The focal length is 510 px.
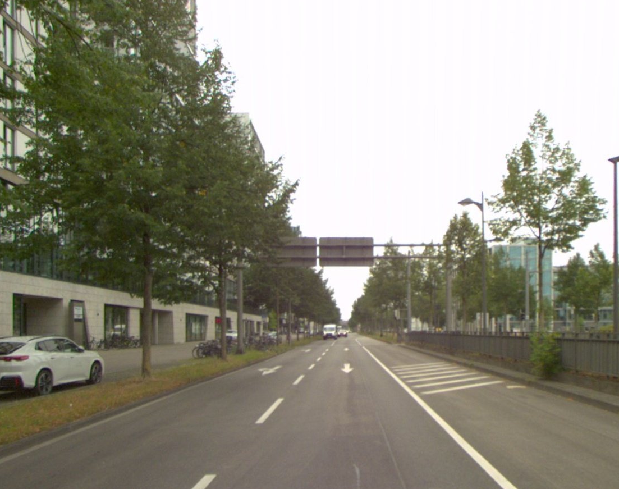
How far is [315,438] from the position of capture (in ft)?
24.4

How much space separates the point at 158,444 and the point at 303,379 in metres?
9.43

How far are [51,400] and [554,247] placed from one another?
13939mm

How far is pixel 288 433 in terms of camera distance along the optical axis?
788 centimetres

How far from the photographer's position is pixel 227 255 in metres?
24.7

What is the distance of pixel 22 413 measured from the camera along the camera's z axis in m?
10.2

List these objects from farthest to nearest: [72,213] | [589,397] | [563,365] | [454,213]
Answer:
[454,213]
[72,213]
[563,365]
[589,397]

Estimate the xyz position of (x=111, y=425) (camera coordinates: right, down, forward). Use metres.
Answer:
(-3.67, 3.38, 9.35)

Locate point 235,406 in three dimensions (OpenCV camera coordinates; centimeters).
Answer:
(-162, 359, 1102)

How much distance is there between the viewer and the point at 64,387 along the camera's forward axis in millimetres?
14046

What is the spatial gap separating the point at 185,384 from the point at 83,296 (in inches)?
1034

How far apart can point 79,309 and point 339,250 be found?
1871cm

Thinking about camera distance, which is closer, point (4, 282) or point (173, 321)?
point (4, 282)

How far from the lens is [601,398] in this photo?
9261 mm

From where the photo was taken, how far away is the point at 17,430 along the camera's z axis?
8.31 m

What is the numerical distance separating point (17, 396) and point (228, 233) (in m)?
7.47

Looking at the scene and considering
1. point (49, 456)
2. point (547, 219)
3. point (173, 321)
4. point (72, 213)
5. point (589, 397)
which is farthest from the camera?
point (173, 321)

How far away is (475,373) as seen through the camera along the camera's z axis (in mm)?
16388

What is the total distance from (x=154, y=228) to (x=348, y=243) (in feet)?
63.0

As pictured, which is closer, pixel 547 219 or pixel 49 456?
pixel 49 456

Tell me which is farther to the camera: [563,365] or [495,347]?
[495,347]

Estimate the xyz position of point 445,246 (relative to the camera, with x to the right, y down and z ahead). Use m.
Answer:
(7.05, 0.17, 25.99)

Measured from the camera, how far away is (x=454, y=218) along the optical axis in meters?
25.5
